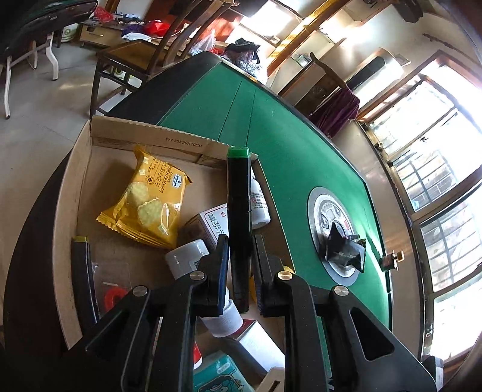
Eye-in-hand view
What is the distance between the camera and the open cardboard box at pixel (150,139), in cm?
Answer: About 16.4 cm.
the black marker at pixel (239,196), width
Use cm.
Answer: About 1.4 cm.
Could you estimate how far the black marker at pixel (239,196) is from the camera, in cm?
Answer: About 10.6 cm.
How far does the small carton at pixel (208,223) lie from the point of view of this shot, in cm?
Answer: About 14.7 cm.
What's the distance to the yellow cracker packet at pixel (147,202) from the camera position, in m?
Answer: About 0.130 m.
